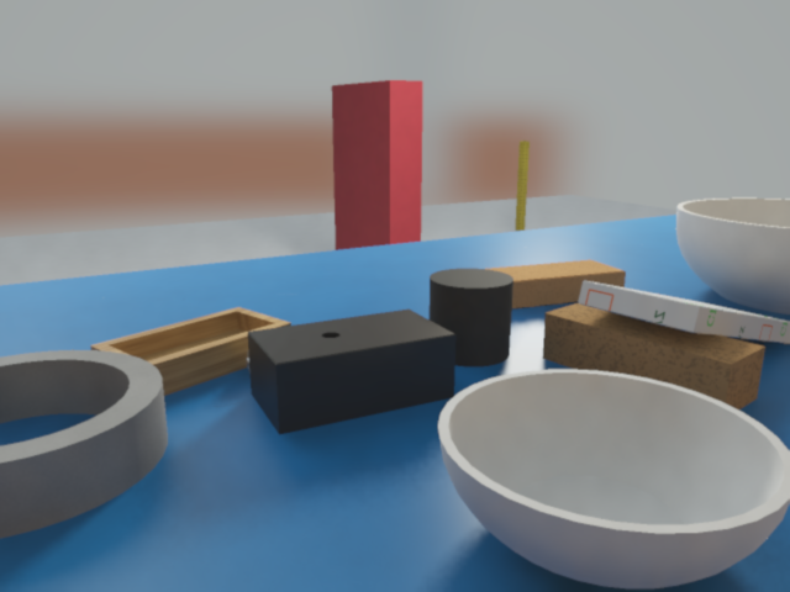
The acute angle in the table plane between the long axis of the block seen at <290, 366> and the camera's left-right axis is 26°.
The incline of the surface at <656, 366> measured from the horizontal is 90°.
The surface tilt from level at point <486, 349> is 90°.
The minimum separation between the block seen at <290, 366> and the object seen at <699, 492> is 5 cm.
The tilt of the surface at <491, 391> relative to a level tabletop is 81°.
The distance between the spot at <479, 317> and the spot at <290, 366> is 11 cm.
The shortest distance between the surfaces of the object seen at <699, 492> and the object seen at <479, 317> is 9 cm.
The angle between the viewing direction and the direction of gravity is 75°.
